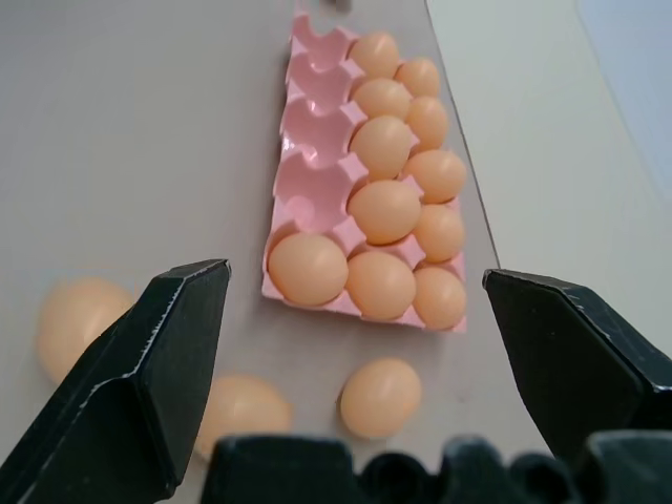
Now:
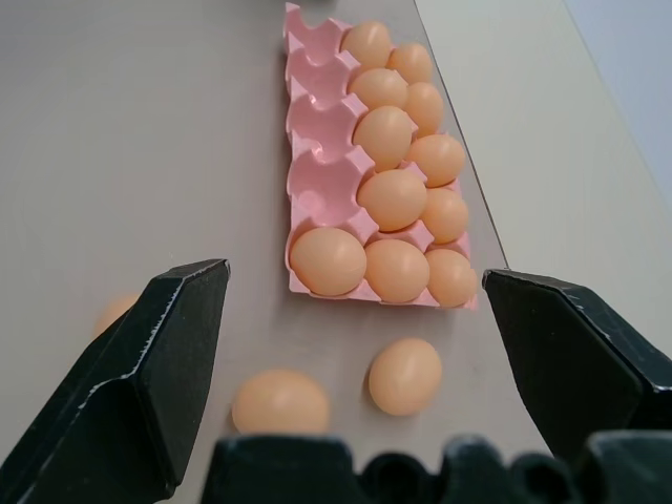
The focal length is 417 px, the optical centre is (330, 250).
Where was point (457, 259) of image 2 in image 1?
[448, 279]
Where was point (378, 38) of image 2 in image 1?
[386, 49]
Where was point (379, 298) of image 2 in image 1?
[359, 312]
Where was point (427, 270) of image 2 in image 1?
[414, 286]
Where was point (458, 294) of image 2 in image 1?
[446, 316]
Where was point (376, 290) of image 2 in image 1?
[357, 303]
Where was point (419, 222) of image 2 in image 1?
[411, 237]
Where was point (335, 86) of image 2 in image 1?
[336, 93]
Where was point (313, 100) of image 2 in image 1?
[312, 105]
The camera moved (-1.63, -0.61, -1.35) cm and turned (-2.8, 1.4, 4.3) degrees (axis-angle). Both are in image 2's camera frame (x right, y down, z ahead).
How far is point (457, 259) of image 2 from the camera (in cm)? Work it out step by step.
In image 1: (448, 279)
Lens distortion: small
Corrected for the turn = (448, 279) rotated by (2.8, -1.4, -4.3) degrees = (438, 250)
Disparity in x = 438 − 457 = -19 px
Pixels from centre = 438 − 330 = 108 px
Depth = (focal length × move right − pixels from centre × move ahead) ÷ disparity = (417 × (-1.63) − 108 × (-1.35)) ÷ (-19) = (-679.71 − (-145.8)) ÷ (-19) = -533.91 ÷ (-19) = 28.1 cm
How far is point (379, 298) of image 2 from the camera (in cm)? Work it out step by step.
In image 1: (359, 312)
Lens distortion: small
Corrected for the turn = (359, 312) rotated by (2.8, -1.4, -4.3) degrees = (352, 289)
Disparity in x = 352 − 379 = -27 px
Pixels from centre = 352 − 330 = 22 px
Depth = (focal length × move right − pixels from centre × move ahead) ÷ disparity = (417 × (-1.63) − 22 × (-1.35)) ÷ (-27) = (-679.71 − (-29.7)) ÷ (-27) = -650.01 ÷ (-27) = 24.1 cm
